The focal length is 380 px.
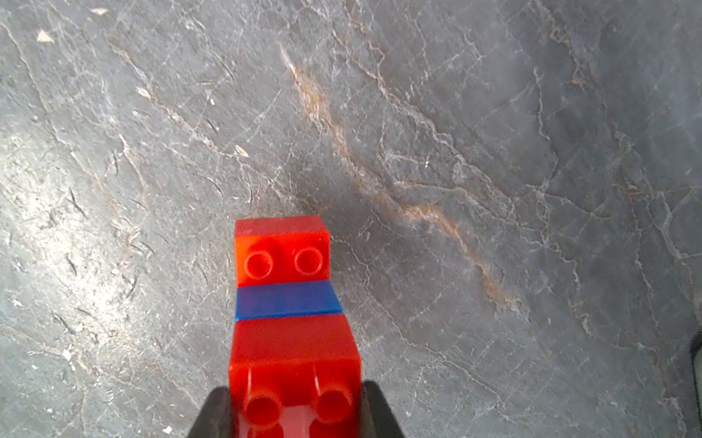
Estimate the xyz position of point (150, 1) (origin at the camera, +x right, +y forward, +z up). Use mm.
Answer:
(-82, 139, 83)

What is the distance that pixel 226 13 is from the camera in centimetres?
14.8

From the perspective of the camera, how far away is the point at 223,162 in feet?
0.537

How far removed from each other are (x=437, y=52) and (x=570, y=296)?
0.152 meters

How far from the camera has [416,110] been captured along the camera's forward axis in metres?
0.183

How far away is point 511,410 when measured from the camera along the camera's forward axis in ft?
0.820

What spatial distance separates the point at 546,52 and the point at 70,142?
0.727ft

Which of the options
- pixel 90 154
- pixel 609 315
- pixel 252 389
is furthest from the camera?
pixel 609 315

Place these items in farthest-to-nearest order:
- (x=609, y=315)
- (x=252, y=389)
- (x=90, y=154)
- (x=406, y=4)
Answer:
(x=609, y=315) > (x=406, y=4) > (x=90, y=154) > (x=252, y=389)

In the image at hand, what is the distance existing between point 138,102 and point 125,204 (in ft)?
0.141

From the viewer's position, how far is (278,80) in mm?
161

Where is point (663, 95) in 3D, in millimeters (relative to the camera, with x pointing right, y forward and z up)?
(157, 217, 59)

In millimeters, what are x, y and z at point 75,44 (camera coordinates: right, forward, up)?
(-112, 135, 66)

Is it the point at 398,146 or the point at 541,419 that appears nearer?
the point at 398,146

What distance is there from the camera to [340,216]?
186 millimetres

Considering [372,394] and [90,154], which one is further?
[90,154]

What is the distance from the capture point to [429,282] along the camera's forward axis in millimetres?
210

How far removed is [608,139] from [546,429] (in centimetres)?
16.9

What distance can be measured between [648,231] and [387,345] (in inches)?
6.24

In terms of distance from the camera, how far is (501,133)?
0.198 meters

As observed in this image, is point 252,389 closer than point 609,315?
Yes

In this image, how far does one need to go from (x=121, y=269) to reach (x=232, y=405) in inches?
4.40

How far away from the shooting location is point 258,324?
100mm
